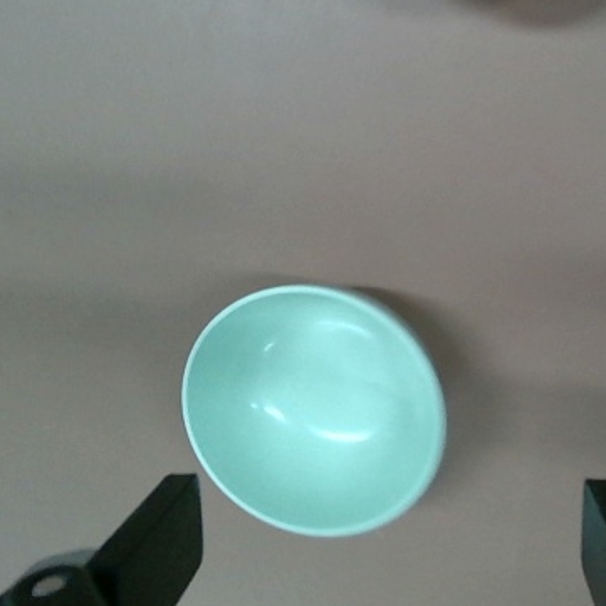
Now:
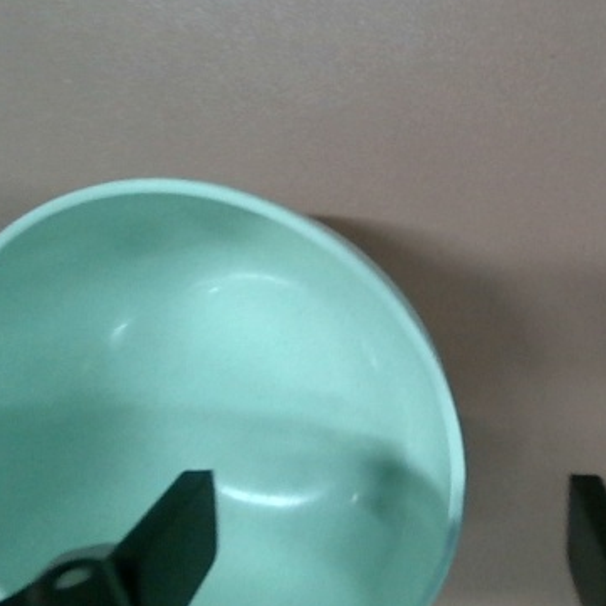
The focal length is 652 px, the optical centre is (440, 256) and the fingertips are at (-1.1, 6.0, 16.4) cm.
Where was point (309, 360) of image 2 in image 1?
[364, 364]
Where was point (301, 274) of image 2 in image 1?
[357, 322]
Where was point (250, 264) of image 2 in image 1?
[331, 317]
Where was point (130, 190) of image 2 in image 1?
[268, 294]
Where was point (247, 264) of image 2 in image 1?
[329, 317]
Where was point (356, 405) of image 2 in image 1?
[388, 388]
